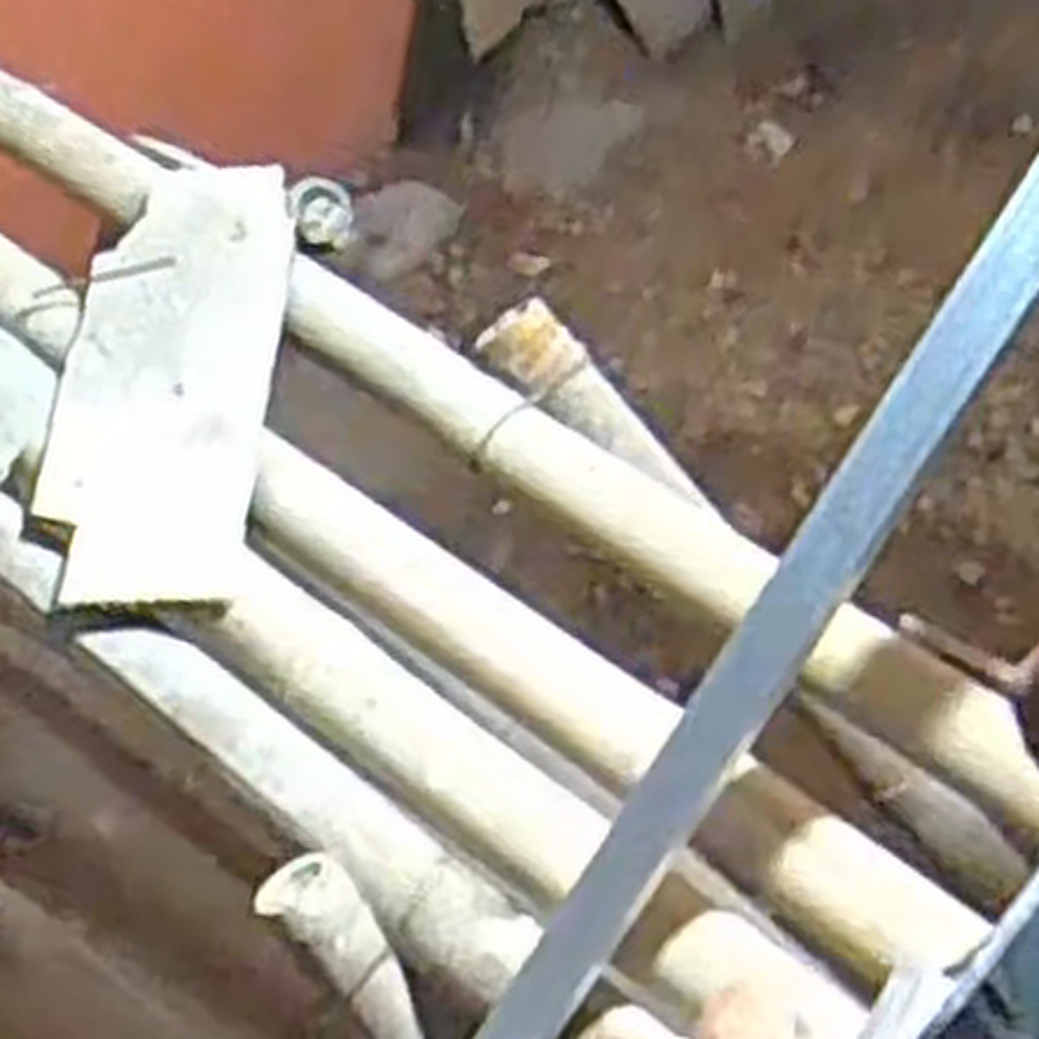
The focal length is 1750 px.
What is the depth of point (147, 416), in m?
1.109
